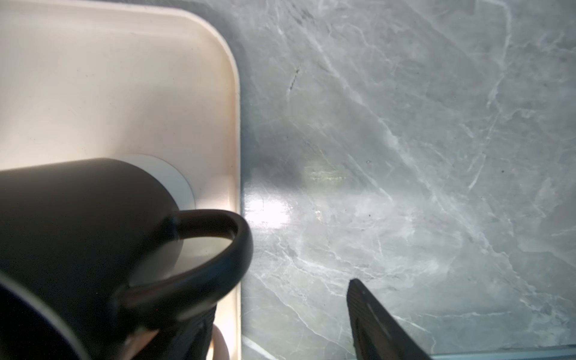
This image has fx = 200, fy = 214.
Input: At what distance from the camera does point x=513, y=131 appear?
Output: It's 15.4 centimetres away.
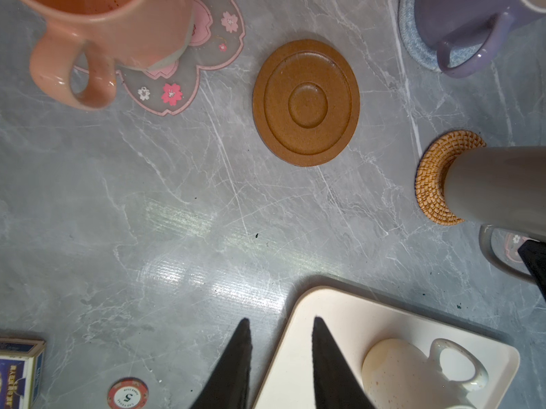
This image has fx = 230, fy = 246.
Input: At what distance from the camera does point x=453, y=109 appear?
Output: It's 25.9 centimetres away.
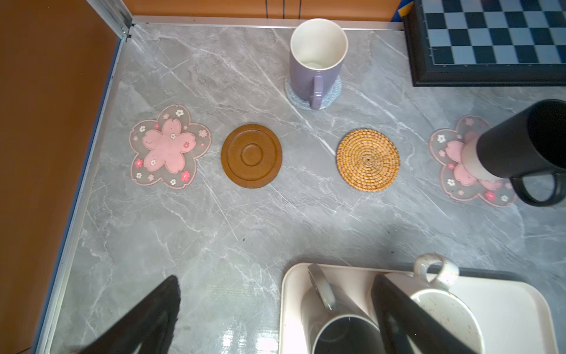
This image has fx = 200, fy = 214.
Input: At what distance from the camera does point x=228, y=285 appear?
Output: It's 31.4 centimetres away.
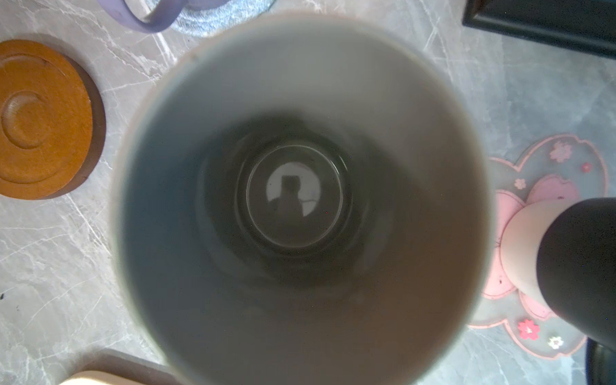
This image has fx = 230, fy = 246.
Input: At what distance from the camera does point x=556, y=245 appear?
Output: It's 13.7 centimetres away.
